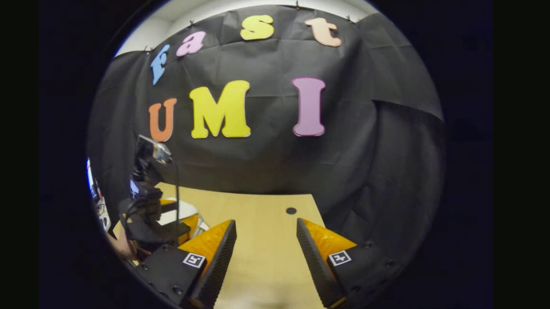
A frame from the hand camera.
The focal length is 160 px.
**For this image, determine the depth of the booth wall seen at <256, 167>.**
That's 84.9 centimeters.

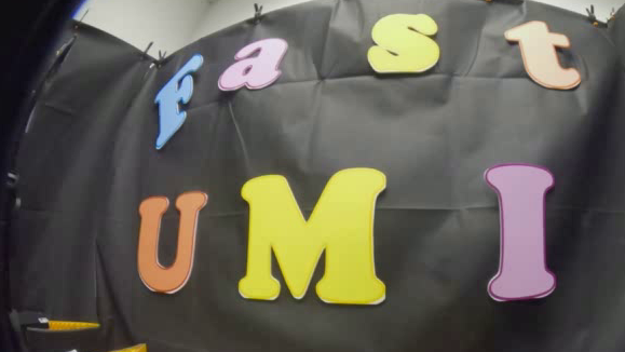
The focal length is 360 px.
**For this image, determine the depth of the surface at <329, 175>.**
That's 84.2 centimeters.

